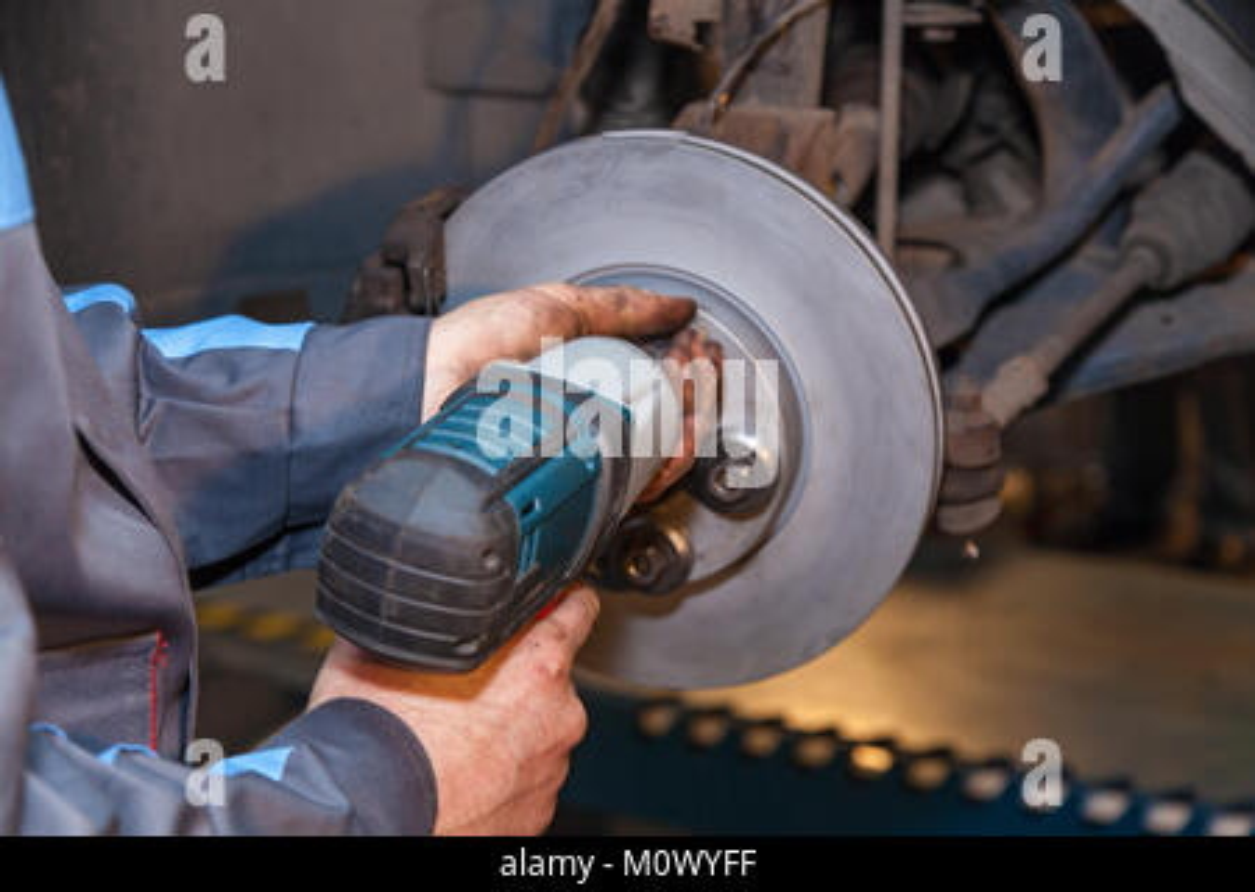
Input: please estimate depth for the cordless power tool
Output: 84.7 cm
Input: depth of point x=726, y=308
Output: 106.8 cm
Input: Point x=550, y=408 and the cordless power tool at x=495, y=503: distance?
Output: 7.9 cm
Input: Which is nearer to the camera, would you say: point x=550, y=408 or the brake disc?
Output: Point x=550, y=408
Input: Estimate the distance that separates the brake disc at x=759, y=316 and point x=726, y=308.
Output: 2.0 cm
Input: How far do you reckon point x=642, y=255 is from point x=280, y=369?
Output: 21.2 cm
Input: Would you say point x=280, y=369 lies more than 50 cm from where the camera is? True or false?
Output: True
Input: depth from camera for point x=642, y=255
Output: 107.3 cm
